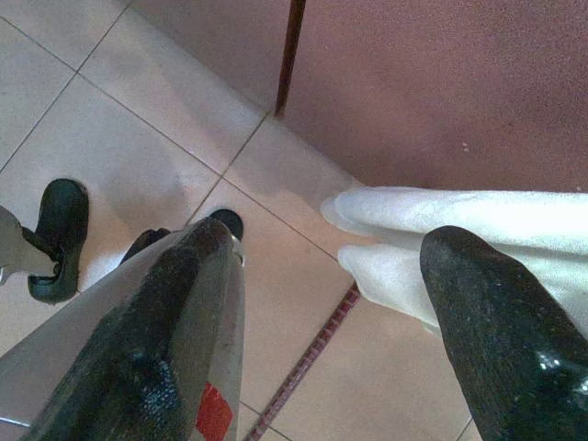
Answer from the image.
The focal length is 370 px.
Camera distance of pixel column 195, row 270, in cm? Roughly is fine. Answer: Approximately 7 centimeters.
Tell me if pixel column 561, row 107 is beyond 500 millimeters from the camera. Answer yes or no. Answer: No.
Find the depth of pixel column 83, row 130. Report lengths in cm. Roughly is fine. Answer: Approximately 61 centimeters.
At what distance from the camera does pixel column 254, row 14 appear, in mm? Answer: Approximately 326 millimeters.
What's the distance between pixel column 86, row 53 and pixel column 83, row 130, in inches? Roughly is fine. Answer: Approximately 5 inches.
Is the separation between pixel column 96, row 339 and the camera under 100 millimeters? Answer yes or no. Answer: Yes.
